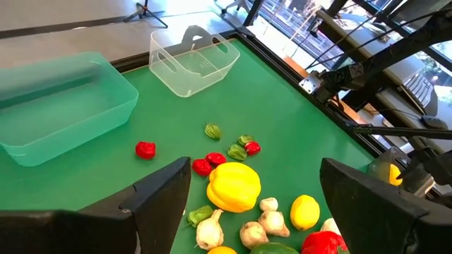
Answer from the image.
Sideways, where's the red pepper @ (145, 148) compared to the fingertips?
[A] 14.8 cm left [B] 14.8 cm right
A
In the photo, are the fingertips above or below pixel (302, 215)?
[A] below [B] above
B
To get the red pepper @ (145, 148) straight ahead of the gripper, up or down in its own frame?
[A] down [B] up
A
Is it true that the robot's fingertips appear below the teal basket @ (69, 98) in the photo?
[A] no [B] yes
B
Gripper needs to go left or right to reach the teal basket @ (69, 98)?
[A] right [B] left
B
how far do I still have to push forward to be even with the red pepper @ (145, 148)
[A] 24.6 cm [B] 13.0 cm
A
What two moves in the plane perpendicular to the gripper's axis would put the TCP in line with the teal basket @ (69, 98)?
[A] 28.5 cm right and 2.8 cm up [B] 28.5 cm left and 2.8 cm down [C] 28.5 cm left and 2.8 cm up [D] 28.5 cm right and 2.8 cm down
B
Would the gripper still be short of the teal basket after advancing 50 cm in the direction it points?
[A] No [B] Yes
A
